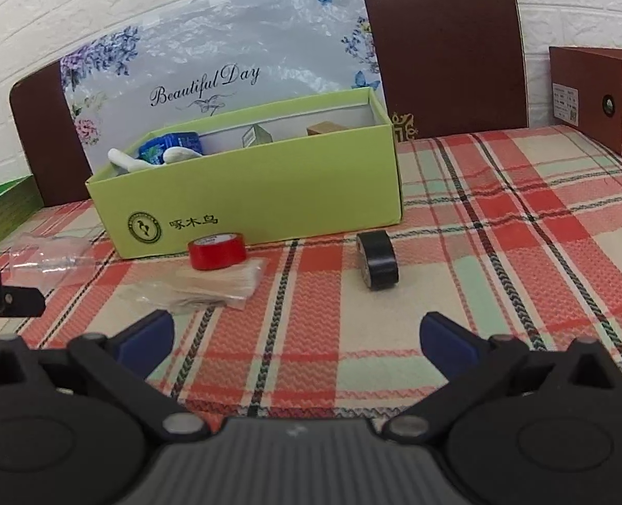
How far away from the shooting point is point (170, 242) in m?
0.336

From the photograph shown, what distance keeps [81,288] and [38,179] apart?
1.408 feet

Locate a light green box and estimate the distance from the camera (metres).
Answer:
(264,190), 0.302 metres

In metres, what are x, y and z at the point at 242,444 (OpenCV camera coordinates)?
(-0.010, 0.030, 0.054)

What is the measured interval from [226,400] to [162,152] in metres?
0.289

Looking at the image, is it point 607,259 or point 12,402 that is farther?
point 607,259

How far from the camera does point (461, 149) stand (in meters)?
0.412

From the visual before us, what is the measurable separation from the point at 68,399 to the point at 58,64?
0.642 metres

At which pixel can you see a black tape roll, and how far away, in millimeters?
(379, 268), 241 millimeters

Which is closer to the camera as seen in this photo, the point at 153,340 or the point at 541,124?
the point at 153,340

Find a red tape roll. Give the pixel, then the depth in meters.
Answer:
(216,253), 0.289 meters

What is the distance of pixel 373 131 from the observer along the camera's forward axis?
0.886ft

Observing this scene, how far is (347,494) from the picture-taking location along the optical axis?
0.045 metres

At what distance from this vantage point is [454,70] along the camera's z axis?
43.7 cm

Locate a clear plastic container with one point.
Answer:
[42,255]

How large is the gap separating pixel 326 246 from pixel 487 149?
239 mm

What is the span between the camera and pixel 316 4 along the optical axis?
1.348 ft

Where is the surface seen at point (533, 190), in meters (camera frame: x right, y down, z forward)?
(0.207, -0.053, 0.312)

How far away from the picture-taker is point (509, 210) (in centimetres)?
29.6

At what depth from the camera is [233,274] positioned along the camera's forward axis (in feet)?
0.900
